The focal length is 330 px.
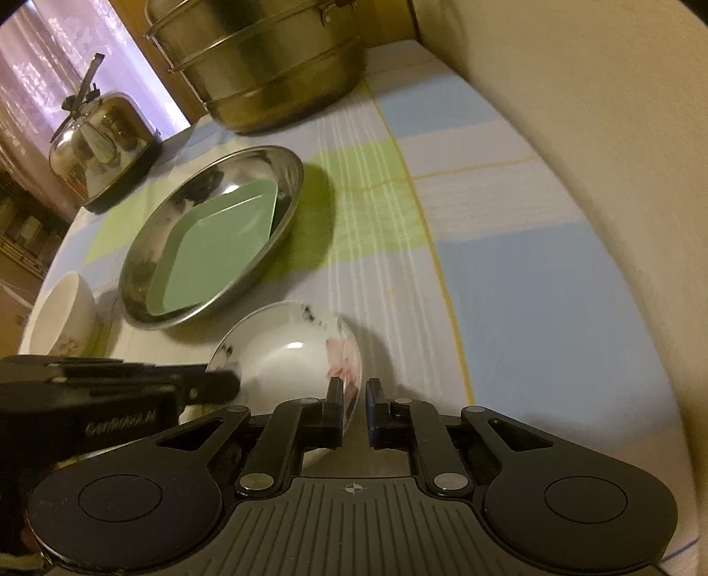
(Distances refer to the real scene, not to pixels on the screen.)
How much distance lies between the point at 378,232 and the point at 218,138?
0.388m

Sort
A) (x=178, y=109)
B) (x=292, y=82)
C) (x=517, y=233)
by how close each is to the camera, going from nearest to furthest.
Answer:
1. (x=517, y=233)
2. (x=292, y=82)
3. (x=178, y=109)

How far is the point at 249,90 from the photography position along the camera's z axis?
0.323 metres

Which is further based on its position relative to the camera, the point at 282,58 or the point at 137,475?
the point at 282,58

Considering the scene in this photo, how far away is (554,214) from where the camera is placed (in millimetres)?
193

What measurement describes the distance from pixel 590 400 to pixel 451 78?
0.394 meters

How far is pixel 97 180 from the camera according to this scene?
448 mm

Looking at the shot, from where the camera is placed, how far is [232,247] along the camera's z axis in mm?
275

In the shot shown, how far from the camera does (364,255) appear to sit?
0.227 meters

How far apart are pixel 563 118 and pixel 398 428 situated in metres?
0.239

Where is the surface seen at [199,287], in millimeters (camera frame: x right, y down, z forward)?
(-127, -17, 261)

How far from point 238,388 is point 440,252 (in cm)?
15.0

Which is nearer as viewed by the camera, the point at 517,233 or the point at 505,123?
the point at 517,233

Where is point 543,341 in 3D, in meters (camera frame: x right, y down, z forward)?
(0.106, 0.019, 0.158)

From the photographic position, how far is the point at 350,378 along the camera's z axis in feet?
0.513

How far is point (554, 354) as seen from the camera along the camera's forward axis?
0.153 meters

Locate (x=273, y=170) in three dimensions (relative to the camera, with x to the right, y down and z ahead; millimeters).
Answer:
(-72, -129, 290)

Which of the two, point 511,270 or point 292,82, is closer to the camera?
point 511,270

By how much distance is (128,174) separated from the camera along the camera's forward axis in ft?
1.570

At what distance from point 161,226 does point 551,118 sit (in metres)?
0.388

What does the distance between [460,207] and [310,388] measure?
0.531 feet

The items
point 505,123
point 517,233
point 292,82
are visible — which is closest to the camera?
point 517,233

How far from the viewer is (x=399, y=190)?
0.822ft
